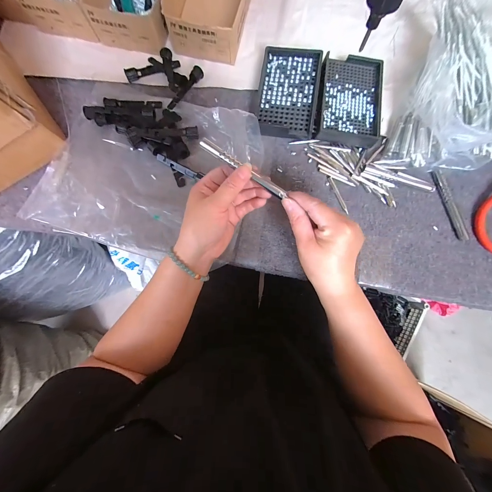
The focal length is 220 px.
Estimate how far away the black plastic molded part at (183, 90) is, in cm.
34.7
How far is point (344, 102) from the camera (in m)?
0.329
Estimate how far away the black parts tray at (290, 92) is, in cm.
34.4
